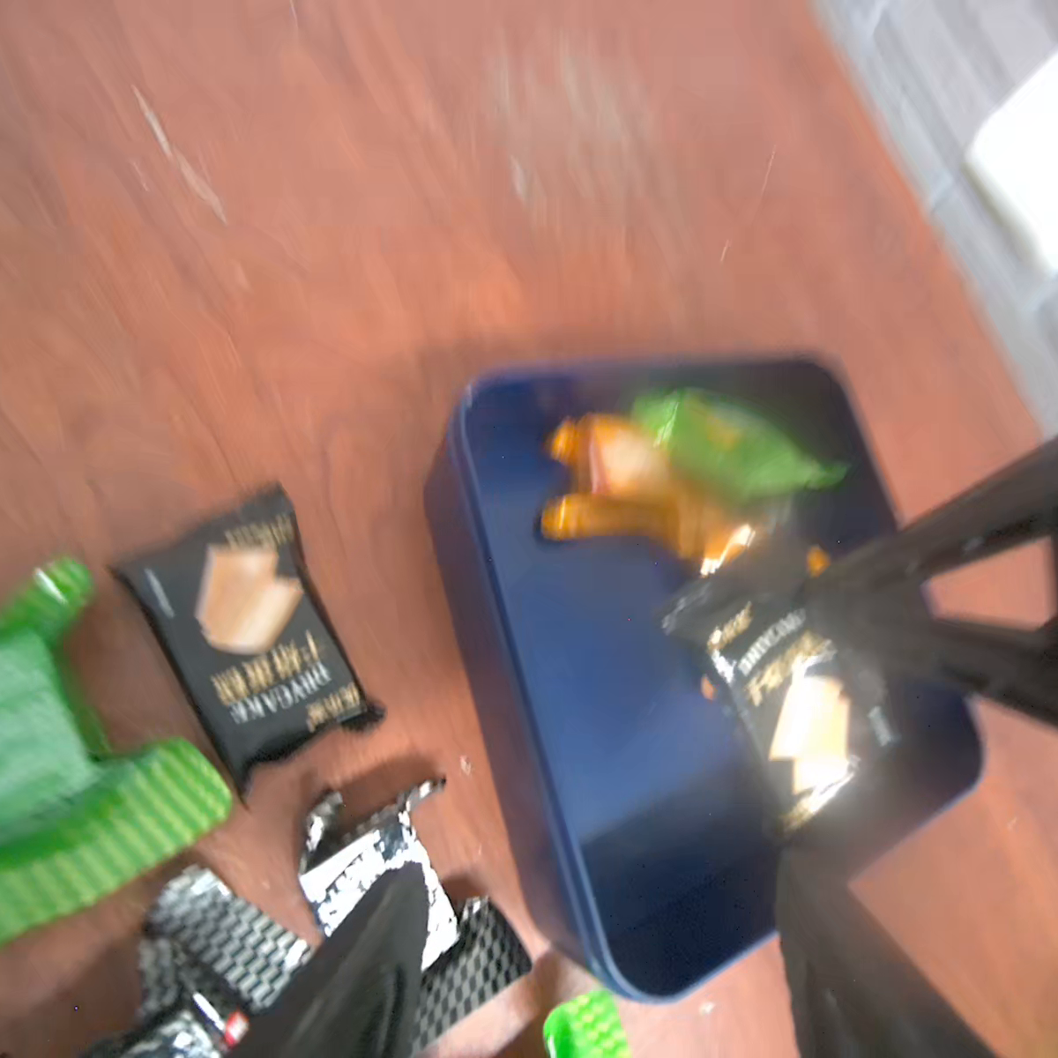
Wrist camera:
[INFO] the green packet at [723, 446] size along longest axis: 8.6 centimeters
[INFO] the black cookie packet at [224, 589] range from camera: 18.7 centimeters
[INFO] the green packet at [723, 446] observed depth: 25.9 centimeters
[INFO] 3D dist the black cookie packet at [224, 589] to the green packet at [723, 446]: 19.3 centimeters
